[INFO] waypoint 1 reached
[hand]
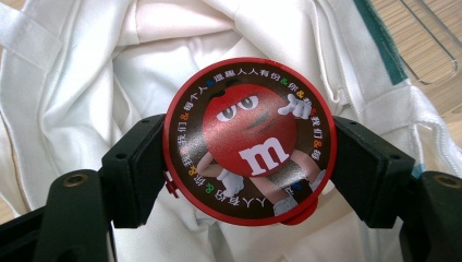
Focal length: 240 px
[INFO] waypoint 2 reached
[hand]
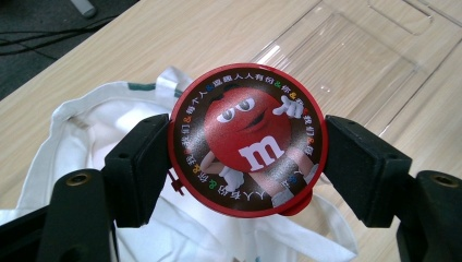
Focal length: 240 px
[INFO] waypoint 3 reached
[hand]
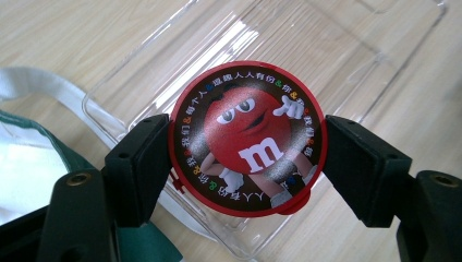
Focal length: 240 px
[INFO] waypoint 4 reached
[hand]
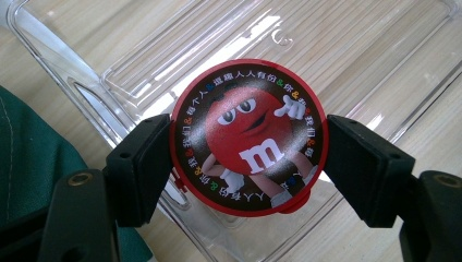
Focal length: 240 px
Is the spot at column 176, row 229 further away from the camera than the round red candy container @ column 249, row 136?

yes

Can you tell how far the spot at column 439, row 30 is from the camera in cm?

19.2

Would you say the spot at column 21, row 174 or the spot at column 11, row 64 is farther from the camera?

spot at column 11, row 64

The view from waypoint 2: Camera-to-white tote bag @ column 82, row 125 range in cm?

29.7

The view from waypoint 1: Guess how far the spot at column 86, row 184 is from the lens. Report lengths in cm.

6.4

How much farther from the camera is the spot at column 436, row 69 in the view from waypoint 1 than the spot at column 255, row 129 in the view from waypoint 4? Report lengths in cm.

14.2

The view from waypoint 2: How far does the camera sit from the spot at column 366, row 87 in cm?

34.4

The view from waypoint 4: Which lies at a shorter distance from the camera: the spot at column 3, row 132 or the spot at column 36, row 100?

spot at column 3, row 132

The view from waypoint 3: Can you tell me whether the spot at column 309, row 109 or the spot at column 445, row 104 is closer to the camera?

spot at column 309, row 109

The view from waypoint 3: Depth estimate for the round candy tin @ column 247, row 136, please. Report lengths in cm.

9.0

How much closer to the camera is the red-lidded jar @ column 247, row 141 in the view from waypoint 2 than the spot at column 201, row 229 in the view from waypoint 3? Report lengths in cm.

12.9

